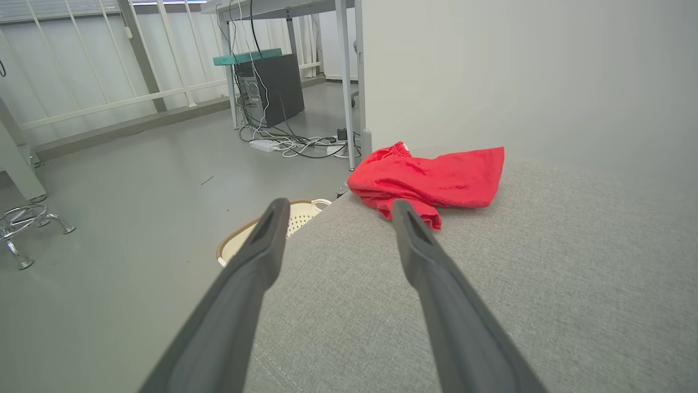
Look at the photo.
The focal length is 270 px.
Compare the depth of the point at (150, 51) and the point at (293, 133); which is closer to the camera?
The point at (293, 133) is the nearer one.
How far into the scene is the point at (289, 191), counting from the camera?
The point at (289, 191) sits about 1.18 m away.
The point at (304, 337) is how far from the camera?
It's about 0.21 m away.
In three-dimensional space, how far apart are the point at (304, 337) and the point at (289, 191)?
I'd say 1.00 m.
